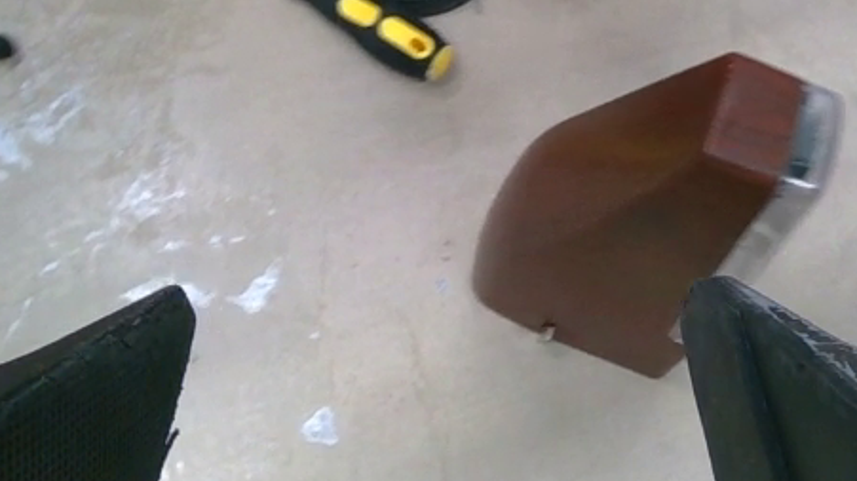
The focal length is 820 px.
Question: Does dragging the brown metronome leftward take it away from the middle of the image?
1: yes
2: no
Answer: 2

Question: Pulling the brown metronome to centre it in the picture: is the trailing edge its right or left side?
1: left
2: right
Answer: 2

